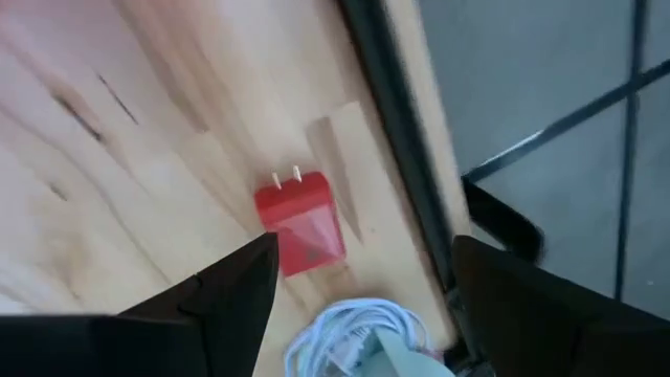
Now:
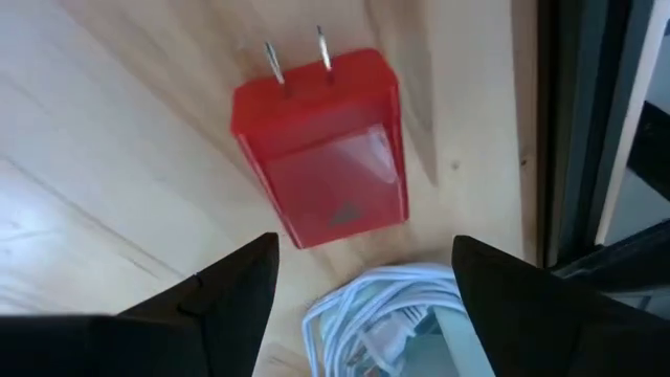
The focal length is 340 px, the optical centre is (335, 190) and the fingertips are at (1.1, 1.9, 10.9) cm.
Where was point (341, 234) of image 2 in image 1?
[311, 263]
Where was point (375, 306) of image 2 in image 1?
[336, 330]
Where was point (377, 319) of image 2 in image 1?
[338, 341]
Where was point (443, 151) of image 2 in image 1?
[362, 221]
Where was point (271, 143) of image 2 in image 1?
[275, 215]
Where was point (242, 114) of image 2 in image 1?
[260, 203]
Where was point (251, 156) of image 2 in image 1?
[265, 221]
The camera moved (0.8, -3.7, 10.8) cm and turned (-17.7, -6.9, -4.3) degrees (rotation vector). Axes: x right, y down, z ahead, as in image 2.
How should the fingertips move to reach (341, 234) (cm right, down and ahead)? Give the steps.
Match in image 1: (311, 263)
Lens distortion: small
With the camera's turn undone = (311, 263) rotated by (17.7, 6.9, 4.3) degrees = (351, 156)
Shift in y = 156 - 234 = -78 px
Pixels from centre = 156 - 190 = -34 px
Depth = (focal length * move down - pixels from centre * move ahead) / shift = (340 * (-3.7) - (-34) * 10.8) / (-78) = (-1258 - (-367.2)) / (-78) = -890.8 / (-78) = 11.4 cm
Right of the camera = (x - centre x) * depth / focal length = (341 - 335) * 11.4 / 340 = 0.2 cm
Down from the camera = (y - centre y) * depth / focal length = (234 - 190) * 11.4 / 340 = 1.5 cm
Offset = (right, down, depth) - fingertips = (0.2, 1.5, 11.4) - (1.1, 1.9, 10.9) = (-0.9, -0.4, 0.5) cm
Would closing now pinch that exact spot? maybe
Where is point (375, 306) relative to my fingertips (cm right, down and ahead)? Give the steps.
Match in image 1: (336, 330)
Lens distortion: small
With the camera's turn undone = (336, 330) rotated by (17.7, 6.9, 4.3) degrees = (370, 219)
Shift in y = 219 - 306 = -87 px
Pixels from centre = 219 - 190 = 29 px
Depth = (focal length * move down - pixels from centre * move ahead) / shift = (340 * (-3.7) - 29 * 10.8) / (-87) = (-1258 - 313.2) / (-87) = -1571.2 / (-87) = 18.1 cm
Right of the camera = (x - centre x) * depth / focal length = (375 - 335) * 18.1 / 340 = 2.1 cm
Down from the camera = (y - centre y) * depth / focal length = (306 - 190) * 18.1 / 340 = 6.2 cm
Offset = (right, down, depth) - fingertips = (2.1, 6.2, 18.1) - (1.1, 1.9, 10.9) = (1.0, 4.3, 7.2) cm
Would closing now pinch that exact spot? no
